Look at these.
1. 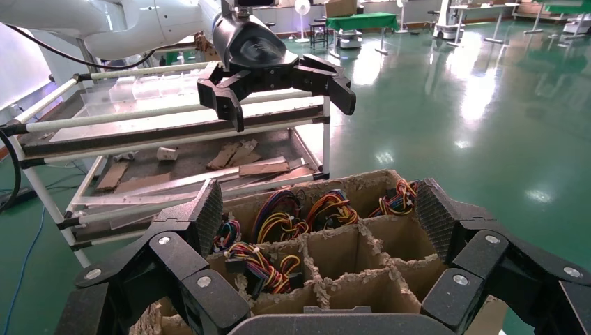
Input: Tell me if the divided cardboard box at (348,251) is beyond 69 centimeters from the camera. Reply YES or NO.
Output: NO
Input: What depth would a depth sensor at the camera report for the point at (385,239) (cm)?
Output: 47 centimeters
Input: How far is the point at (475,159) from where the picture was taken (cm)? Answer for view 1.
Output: 262 centimeters
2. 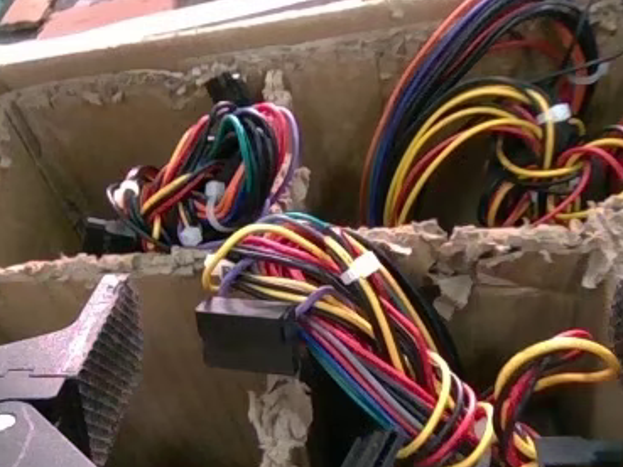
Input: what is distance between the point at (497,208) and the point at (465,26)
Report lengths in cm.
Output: 6 centimeters
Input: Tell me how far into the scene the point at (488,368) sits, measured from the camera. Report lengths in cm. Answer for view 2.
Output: 23 centimeters
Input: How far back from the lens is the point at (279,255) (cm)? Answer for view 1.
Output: 43 centimeters
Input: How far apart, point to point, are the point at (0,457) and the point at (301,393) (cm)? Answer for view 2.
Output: 10 centimeters
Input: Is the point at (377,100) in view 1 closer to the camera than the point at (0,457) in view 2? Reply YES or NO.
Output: NO
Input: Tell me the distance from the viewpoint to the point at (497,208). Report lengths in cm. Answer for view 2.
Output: 25 centimeters
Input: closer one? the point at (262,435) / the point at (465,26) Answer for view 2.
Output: the point at (262,435)
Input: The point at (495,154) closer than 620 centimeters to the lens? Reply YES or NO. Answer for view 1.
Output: YES
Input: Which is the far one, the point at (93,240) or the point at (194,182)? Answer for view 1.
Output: the point at (194,182)
